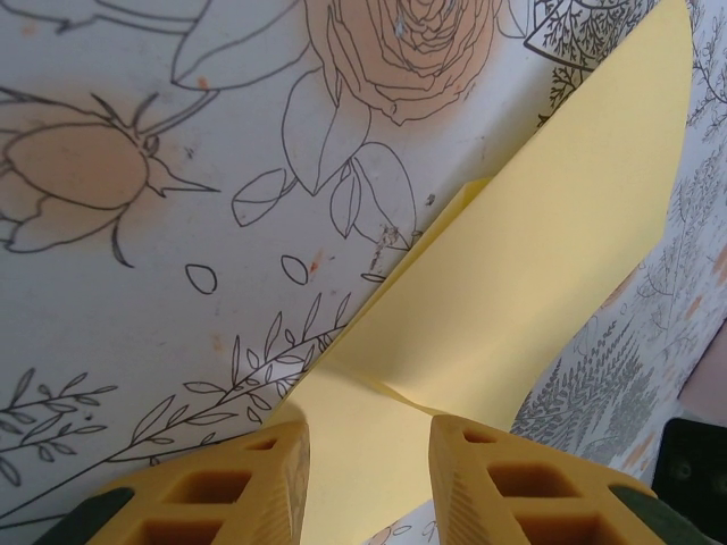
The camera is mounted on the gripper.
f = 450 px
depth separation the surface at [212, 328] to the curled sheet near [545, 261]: 0.054 meters
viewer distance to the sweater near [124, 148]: no sweater visible
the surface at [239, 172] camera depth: 0.061 meters
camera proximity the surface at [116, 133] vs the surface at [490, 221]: the surface at [116, 133]
